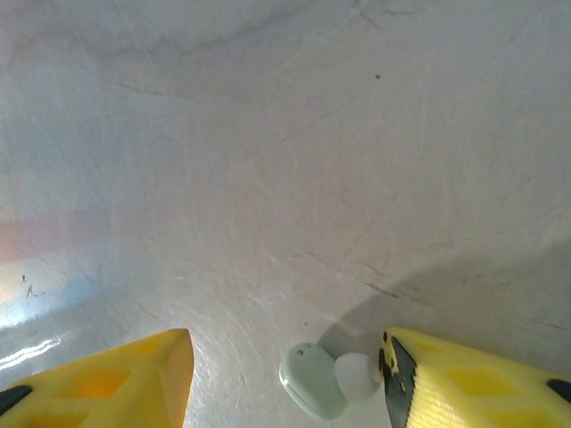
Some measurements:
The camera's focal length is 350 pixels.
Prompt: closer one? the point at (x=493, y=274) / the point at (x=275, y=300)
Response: The point at (x=493, y=274)

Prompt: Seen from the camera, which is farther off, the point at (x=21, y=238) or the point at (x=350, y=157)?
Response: The point at (x=21, y=238)

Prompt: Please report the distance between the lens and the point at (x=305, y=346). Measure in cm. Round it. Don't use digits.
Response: Ten centimetres

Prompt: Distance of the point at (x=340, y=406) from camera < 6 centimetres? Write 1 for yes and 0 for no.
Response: 0

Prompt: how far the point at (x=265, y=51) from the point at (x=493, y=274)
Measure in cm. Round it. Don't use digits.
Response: Eight centimetres

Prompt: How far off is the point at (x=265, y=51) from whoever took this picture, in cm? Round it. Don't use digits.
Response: Ten centimetres

